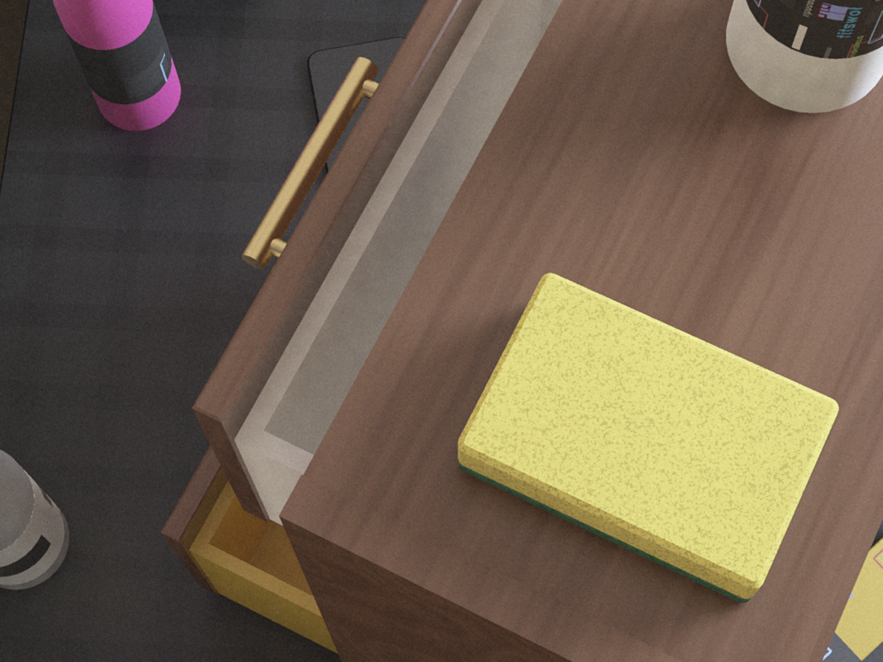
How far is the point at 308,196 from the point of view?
46.72 inches

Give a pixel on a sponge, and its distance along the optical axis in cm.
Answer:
(647,437), 55.2 cm

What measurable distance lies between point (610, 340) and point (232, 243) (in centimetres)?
64.6

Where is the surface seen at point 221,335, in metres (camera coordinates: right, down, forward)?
(-0.149, 0.003, 1.153)

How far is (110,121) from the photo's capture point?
1.206 meters

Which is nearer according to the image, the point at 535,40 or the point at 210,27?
the point at 535,40

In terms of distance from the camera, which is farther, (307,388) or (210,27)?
(210,27)

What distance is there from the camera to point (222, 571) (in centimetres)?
97.7

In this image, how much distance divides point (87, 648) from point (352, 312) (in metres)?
0.489

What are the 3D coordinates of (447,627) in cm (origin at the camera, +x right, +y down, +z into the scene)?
(0.2, 10.6, 61.2)

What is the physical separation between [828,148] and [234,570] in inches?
18.53

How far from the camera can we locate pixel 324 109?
120.1cm

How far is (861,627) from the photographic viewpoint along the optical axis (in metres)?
1.041

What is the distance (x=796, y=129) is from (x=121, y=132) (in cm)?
69.0

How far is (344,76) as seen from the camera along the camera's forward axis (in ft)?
3.967

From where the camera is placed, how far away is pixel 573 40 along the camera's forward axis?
0.632 meters

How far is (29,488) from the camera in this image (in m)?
1.007
